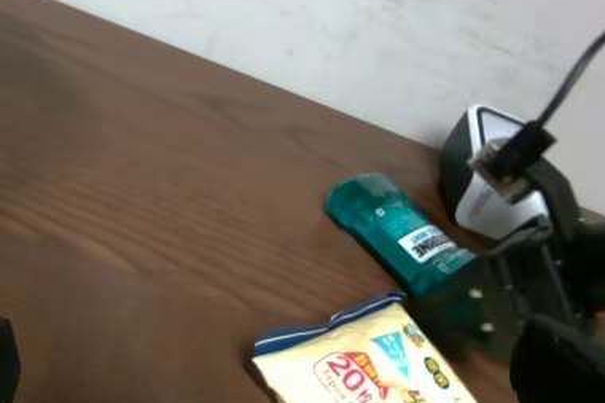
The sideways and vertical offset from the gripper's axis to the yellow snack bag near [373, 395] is 0.06 metres to the right and 0.14 metres down.
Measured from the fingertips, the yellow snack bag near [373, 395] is 0.19 metres away.
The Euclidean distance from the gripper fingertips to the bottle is 0.34 metres.
